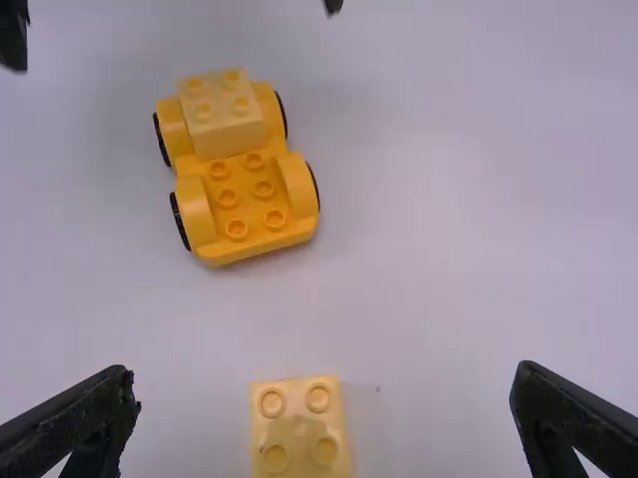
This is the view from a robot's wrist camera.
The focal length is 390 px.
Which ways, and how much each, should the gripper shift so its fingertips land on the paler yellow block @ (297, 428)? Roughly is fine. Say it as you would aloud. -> Left one centimetre, then down four centimetres, then forward two centimetres
